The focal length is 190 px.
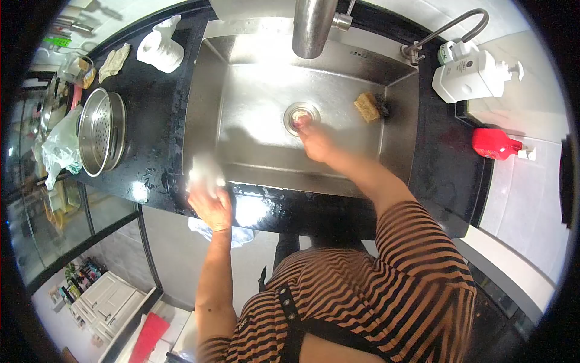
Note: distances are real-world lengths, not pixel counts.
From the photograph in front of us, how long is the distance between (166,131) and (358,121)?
1.802 feet

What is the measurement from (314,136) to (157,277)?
6.292ft

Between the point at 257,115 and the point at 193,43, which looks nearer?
the point at 193,43

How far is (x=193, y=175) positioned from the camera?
0.38 metres

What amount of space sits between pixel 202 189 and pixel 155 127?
0.23 meters

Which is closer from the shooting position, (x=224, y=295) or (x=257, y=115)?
(x=224, y=295)

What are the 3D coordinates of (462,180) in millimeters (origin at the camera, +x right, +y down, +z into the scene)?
(530, -6, 391)

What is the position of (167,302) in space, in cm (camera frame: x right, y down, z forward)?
(-121.7, 118.7, 125.8)

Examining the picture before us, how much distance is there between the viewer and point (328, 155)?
0.45m

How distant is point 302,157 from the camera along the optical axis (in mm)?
666

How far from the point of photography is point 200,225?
504 mm

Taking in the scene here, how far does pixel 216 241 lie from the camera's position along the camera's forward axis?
362mm

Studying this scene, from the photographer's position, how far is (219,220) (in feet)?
1.23

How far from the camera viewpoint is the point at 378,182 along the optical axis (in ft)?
1.07

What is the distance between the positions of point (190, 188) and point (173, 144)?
11.9 centimetres

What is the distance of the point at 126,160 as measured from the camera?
0.40 m

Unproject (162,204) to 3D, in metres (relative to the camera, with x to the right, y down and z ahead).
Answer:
(-0.354, 0.062, 0.424)

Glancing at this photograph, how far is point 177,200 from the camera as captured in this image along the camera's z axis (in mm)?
418

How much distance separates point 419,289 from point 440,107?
46.5 cm

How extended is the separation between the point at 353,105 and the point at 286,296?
0.53 metres
